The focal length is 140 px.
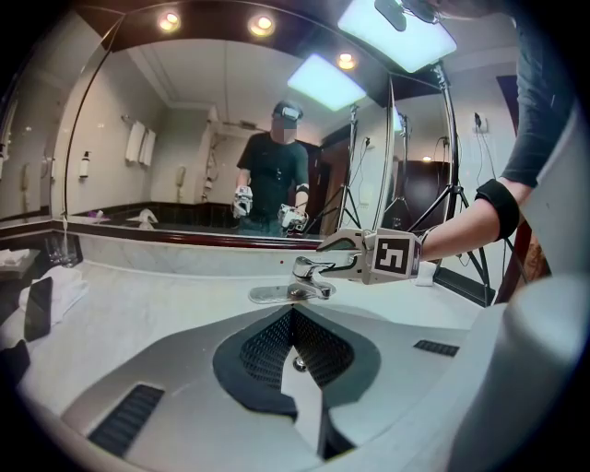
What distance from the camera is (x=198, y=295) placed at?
29.2 centimetres

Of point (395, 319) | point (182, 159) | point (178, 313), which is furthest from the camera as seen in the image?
point (182, 159)

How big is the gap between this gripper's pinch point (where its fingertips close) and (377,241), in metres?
0.16

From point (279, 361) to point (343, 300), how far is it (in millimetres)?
352

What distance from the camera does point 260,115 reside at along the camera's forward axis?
1.46m

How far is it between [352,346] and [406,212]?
996mm

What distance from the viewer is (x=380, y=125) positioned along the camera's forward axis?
2.610 ft

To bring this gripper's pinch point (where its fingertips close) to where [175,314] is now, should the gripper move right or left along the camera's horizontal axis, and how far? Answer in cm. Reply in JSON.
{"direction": "left", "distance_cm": 24.9}

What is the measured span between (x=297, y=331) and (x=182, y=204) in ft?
6.09

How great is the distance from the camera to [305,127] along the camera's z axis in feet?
5.02

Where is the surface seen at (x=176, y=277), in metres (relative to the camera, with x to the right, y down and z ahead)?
(-0.332, 0.122, 0.324)

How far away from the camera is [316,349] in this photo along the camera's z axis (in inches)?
2.85

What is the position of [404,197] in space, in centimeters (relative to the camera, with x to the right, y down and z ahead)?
(72.3, -23.8, 73.7)

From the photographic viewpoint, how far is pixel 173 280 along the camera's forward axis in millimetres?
309

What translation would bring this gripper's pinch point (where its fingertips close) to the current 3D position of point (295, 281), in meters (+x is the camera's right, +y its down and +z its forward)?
(0.001, 0.069, 0.241)

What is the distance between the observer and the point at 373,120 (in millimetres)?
824

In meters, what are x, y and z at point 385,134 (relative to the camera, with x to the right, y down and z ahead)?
(0.687, -0.737, 0.770)

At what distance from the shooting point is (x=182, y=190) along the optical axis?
4.324ft

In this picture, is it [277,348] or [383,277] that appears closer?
[277,348]

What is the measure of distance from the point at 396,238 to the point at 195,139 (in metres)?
1.98

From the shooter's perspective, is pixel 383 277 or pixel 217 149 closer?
pixel 383 277

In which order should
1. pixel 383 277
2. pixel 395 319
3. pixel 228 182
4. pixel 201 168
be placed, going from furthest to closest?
pixel 228 182 → pixel 201 168 → pixel 395 319 → pixel 383 277

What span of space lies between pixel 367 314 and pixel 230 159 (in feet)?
6.85

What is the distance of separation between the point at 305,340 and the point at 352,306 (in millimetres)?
334

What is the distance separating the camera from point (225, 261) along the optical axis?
0.38m

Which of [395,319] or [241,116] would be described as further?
[241,116]

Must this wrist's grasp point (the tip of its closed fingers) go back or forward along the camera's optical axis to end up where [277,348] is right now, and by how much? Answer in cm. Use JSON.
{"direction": "back", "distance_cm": 3.0}
